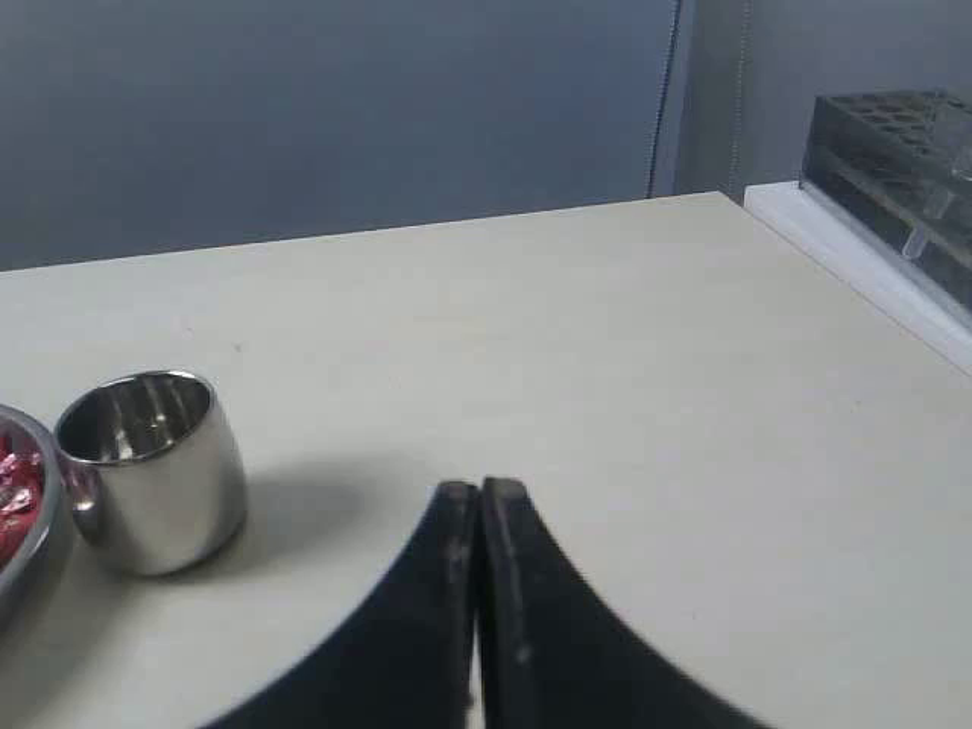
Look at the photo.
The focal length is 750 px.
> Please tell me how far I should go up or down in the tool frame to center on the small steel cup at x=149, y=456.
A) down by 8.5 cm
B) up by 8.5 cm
A)
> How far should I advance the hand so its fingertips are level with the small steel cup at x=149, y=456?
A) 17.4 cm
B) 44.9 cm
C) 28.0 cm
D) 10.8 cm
A)
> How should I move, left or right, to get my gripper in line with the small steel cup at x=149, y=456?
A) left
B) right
A)
